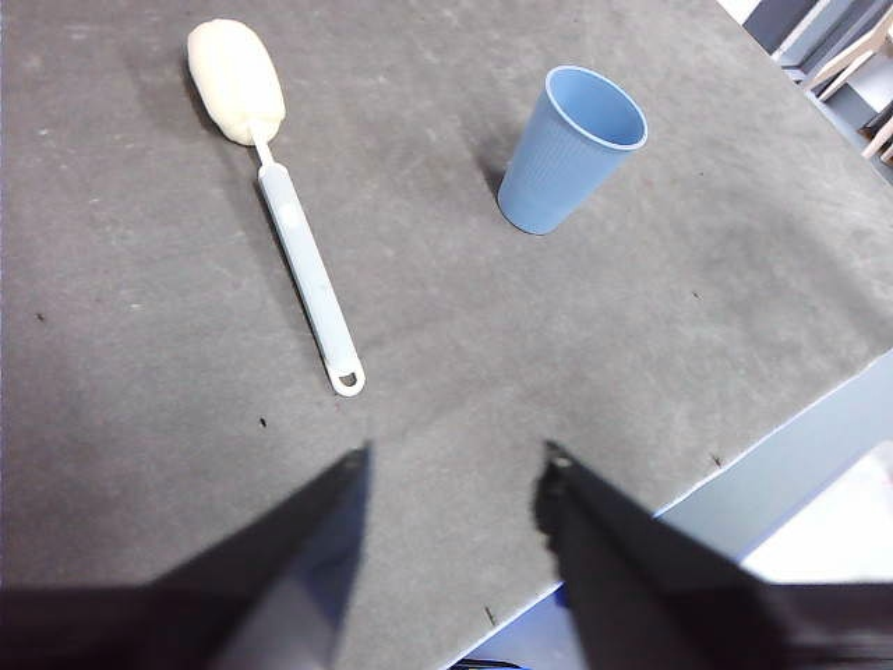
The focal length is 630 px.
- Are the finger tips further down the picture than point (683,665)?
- No.
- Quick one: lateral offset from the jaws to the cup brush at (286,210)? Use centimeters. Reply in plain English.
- About 11.0 cm left, I think.
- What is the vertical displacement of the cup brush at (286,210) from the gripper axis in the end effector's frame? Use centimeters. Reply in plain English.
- Looks like 0.5 cm up.
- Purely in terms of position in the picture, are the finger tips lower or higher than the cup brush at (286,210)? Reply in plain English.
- The finger tips are lower in the picture.
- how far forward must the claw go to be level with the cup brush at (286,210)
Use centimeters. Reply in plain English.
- The cup brush at (286,210): 30.3 cm.
